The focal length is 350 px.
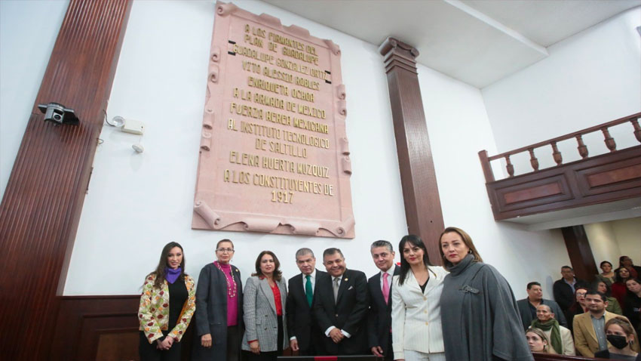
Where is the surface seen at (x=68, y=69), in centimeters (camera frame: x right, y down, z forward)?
(-229, -101, 316)

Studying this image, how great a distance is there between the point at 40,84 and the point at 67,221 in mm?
1389

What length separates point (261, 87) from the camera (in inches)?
168

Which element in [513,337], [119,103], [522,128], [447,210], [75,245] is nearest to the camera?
[513,337]

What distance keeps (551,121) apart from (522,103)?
0.66 metres

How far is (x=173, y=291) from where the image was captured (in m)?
2.55

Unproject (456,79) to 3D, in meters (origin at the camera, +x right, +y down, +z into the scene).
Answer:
(2.64, -1.95, 6.73)

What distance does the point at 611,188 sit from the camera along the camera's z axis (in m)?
4.54

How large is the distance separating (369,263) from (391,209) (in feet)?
2.89

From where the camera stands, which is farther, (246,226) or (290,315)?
(246,226)

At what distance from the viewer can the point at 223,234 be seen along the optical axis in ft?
11.3

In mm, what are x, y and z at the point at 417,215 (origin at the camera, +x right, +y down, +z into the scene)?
(1272, 460, 4566)

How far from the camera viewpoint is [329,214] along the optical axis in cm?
410

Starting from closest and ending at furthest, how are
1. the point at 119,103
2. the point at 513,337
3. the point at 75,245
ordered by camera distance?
the point at 513,337 → the point at 75,245 → the point at 119,103

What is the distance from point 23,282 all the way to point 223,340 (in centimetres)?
147

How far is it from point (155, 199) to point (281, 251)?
4.40 ft

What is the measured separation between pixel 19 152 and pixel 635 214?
7286mm

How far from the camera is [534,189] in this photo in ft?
17.1

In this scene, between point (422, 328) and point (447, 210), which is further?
point (447, 210)

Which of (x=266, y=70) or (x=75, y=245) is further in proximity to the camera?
(x=266, y=70)

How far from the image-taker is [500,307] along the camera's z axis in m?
1.73

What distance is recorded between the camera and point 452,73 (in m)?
6.60

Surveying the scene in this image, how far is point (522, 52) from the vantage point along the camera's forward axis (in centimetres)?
623
